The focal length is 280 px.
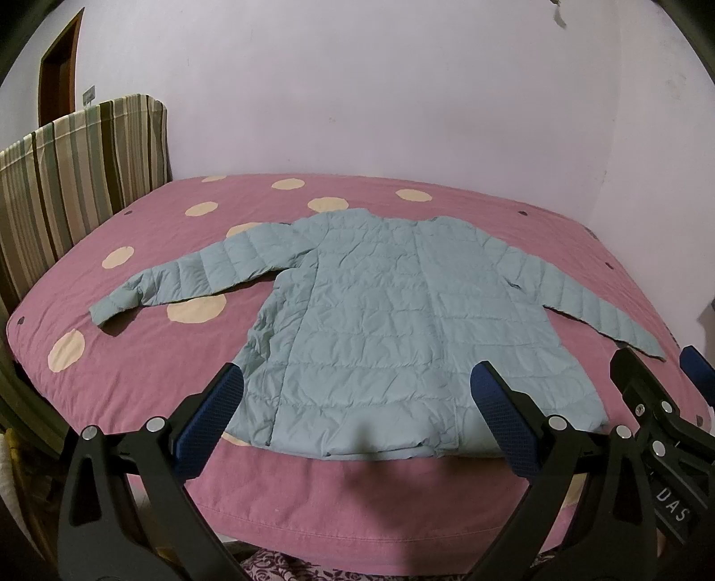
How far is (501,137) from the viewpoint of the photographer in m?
0.758

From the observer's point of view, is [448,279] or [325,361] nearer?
[325,361]

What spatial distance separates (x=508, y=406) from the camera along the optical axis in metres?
0.076

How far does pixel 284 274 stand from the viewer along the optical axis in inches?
16.80

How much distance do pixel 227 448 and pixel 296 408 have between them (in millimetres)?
81

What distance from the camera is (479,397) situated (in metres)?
0.100

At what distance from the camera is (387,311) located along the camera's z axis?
14.65 inches

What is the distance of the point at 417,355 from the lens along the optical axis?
1.015 ft

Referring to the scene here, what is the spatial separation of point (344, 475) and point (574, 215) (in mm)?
1221

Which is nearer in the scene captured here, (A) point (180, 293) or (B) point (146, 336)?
(B) point (146, 336)

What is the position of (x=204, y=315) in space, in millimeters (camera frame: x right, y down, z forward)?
(-219, 33, 365)

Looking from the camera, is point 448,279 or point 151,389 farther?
point 448,279

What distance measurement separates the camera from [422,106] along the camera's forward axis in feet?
2.473

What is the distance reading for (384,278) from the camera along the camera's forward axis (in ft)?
1.420

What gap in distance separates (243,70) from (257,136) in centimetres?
28.6

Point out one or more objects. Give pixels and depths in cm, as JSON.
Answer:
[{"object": "bed", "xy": [357, 513], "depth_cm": 18.1}, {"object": "jacket", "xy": [402, 322], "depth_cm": 35.8}]

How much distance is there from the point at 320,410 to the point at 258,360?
0.091m

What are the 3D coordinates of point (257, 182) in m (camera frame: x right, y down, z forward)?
(-0.340, -0.387, 0.881)
